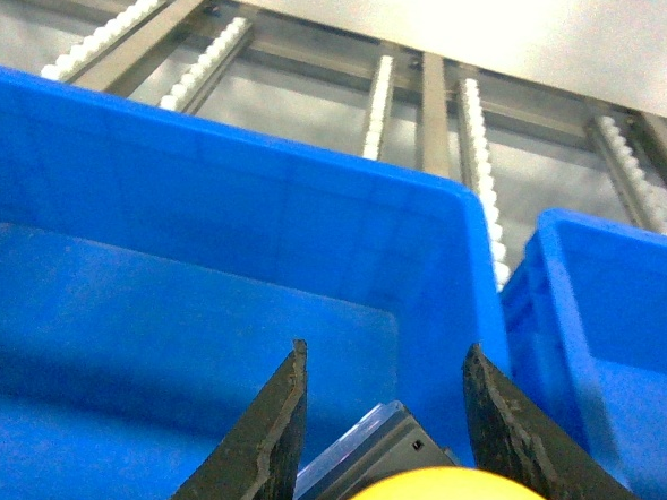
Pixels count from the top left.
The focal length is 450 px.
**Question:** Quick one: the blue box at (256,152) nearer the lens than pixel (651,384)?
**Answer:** Yes.

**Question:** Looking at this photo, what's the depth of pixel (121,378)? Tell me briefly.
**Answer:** 0.367 m from the camera.

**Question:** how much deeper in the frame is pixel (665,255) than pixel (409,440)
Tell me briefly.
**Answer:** Something like 0.277 m.

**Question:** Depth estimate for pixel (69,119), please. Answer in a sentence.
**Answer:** I'd say 0.343 m.

